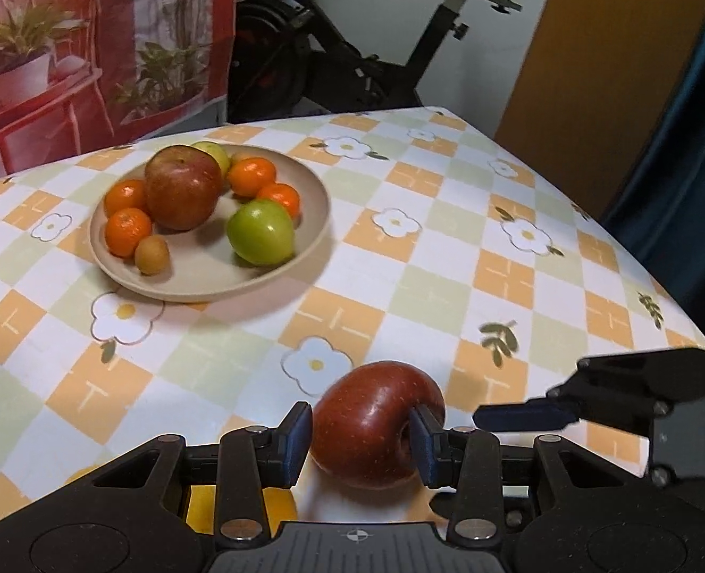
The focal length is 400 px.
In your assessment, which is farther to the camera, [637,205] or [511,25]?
[511,25]

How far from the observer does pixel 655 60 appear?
0.518m

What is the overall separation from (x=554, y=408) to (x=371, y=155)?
34.5 centimetres

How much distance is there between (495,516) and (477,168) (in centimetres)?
46.5

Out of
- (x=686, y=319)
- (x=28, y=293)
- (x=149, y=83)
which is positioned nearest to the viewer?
(x=28, y=293)

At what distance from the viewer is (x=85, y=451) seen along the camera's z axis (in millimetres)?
172

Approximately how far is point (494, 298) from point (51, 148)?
93.9 cm

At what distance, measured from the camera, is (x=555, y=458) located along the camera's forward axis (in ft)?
0.255

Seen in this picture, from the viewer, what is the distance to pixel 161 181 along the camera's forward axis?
25.3cm

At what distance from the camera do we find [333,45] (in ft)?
3.539

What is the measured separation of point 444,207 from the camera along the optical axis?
1.266 ft

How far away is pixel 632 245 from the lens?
0.748m

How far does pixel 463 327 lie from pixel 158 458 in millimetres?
237

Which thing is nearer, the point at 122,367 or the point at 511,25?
the point at 122,367

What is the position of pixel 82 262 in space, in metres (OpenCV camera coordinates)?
(-0.215, -0.024, 0.263)

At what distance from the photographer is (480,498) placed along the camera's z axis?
66 mm

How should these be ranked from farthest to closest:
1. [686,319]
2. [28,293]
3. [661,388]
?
[686,319]
[28,293]
[661,388]

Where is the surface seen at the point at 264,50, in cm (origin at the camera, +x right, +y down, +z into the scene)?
(-29.6, -79.8, 114.4)

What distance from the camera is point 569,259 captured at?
365 mm

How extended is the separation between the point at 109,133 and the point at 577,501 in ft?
3.658

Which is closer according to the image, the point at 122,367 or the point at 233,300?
the point at 122,367

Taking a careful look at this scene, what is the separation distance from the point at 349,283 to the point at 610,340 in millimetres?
234

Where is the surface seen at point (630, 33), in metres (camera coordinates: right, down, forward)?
(0.535, -0.516, 0.515)
